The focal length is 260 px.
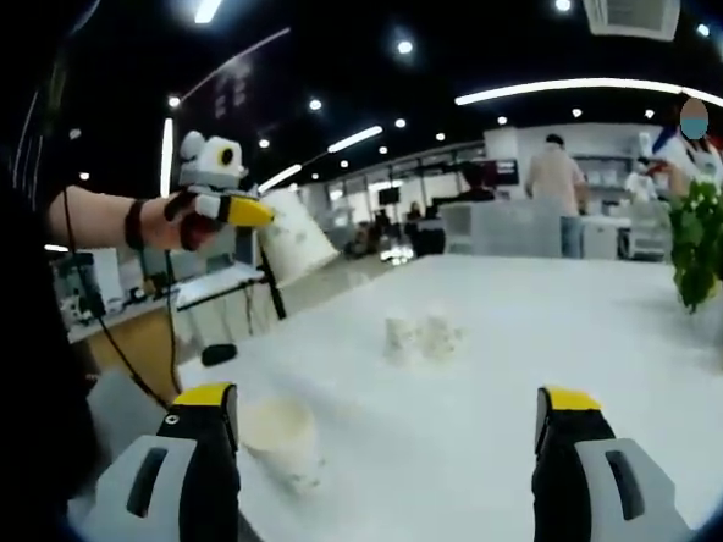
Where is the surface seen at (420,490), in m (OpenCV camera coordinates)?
(0.052, 0.214, 0.180)

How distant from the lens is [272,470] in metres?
0.171

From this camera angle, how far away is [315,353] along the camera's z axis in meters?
0.512

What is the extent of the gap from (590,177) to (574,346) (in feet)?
15.268

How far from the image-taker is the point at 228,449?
2.51 inches

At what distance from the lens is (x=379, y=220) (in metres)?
5.448

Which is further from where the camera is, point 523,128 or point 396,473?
point 523,128

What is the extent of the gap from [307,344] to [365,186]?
202.76 inches

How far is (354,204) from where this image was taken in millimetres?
5368

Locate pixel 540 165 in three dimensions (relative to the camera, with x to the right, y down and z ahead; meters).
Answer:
(1.645, -1.010, 1.850)

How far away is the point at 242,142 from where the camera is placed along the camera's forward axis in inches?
23.74

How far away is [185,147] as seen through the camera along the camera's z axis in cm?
24.4

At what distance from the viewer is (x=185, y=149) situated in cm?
24.5

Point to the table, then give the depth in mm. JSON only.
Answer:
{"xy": [567, 332], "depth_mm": 370}

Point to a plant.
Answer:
[713, 252]

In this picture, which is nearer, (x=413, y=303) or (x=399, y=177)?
(x=413, y=303)

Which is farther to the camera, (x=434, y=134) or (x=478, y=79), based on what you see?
(x=434, y=134)

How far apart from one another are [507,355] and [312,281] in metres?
4.426

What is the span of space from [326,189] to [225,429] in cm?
555.7
